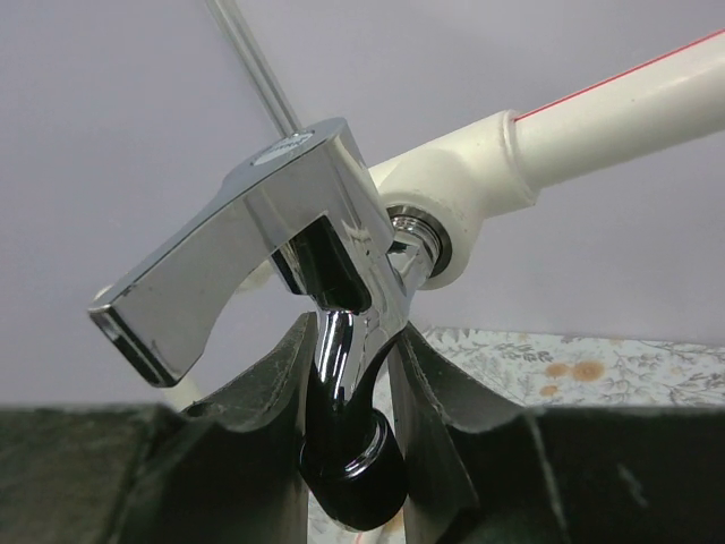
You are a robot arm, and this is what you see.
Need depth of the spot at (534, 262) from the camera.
61.9 cm.
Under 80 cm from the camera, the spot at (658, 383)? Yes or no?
Yes.
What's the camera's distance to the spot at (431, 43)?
53.5 cm.
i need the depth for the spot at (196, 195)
67.7 cm.
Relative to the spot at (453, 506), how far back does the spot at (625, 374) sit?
47.0 cm.
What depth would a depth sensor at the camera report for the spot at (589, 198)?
51.6 cm.
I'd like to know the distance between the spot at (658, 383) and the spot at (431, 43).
47.8 cm.
